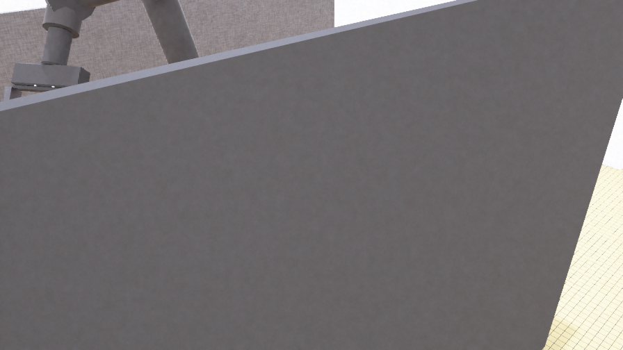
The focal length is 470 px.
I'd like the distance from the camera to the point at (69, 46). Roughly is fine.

The camera is 86 cm from the point at (69, 46).

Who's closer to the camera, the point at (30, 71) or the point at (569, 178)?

The nearer one is the point at (30, 71).

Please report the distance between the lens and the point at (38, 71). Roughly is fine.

About 83 cm from the camera.

